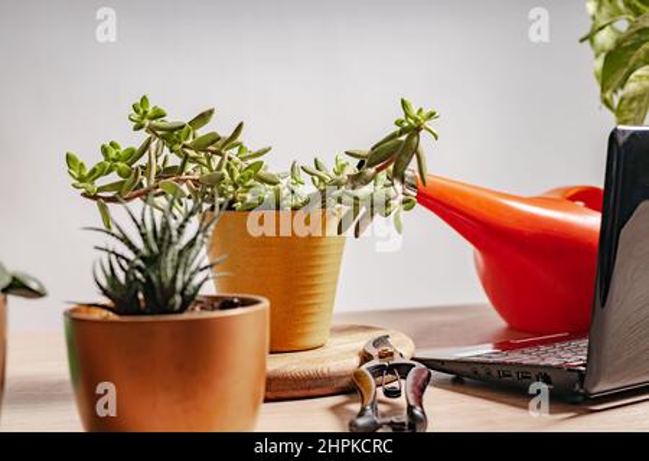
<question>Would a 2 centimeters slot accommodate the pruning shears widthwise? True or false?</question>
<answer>False</answer>
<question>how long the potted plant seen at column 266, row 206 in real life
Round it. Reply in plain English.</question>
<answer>The span of the potted plant seen at column 266, row 206 along its longest direction is 27 centimeters.</answer>
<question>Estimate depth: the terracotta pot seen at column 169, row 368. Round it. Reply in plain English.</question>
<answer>From where the picture was taken, the terracotta pot seen at column 169, row 368 is about 84 centimeters away.</answer>
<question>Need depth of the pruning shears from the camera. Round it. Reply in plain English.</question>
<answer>By my estimate, the pruning shears are 104 centimeters from the camera.</answer>
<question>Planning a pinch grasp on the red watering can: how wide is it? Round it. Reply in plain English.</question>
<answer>To fit around the red watering can, the fingers should spread 14 centimeters.</answer>
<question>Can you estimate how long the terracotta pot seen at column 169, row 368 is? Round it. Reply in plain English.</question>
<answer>The real-world length of the terracotta pot seen at column 169, row 368 comes to approximately 12 centimeters.</answer>
